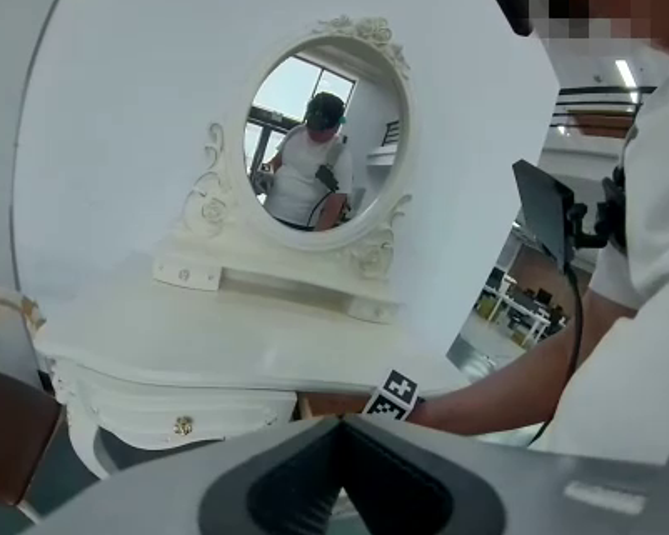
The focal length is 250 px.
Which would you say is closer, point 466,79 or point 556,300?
point 466,79

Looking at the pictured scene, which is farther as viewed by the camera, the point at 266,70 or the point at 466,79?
the point at 466,79

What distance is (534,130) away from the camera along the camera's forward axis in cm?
97.9

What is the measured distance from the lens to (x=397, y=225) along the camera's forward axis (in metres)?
0.882

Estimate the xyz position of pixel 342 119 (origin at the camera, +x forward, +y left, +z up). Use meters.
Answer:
(0.749, -0.027, 0.471)

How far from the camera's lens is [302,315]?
69.4cm

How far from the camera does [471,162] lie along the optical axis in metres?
0.918

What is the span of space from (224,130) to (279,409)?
2.284 ft

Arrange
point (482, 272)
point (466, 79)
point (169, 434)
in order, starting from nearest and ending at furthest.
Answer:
point (169, 434) < point (466, 79) < point (482, 272)

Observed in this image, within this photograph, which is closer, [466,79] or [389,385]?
[389,385]

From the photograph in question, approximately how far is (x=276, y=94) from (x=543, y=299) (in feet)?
19.347

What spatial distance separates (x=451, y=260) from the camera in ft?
3.431

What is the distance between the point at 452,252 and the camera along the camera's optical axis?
3.384 ft

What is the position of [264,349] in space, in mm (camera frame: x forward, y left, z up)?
(501, 149, -172)

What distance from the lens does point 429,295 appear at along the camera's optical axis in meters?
1.065

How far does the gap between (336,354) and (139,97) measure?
86.7 cm

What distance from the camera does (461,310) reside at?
120.2 centimetres

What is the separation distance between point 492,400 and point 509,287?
17.546 ft

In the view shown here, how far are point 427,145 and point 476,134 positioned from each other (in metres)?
0.260

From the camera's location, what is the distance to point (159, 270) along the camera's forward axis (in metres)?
0.562

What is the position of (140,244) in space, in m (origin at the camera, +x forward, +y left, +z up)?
(0.637, 0.567, 0.082)

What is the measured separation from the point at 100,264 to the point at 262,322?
1.868 feet

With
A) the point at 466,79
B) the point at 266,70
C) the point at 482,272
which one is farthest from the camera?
the point at 482,272
